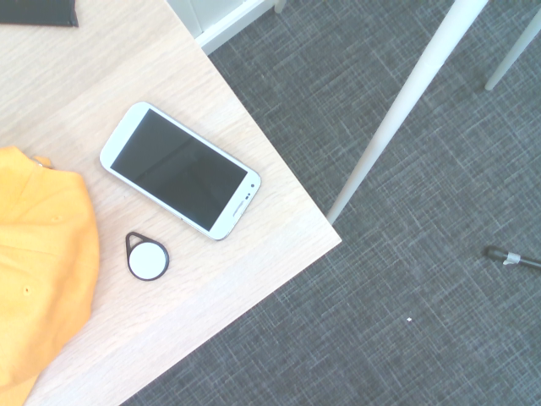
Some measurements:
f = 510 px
What's the overall length of the white phone, in millimeters? Format: JSON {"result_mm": 139}
How far do you reckon the round key fob located at (x=148, y=256) is from the stand leg located at (x=396, y=114), in millimeters? Format: JSON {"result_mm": 306}
To grasp the white phone, what opening width is needed, in millimeters? Format: JSON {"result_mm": 72}
Let me know the depth of the cap. Give it in millimeters. Format: JSON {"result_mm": 401}
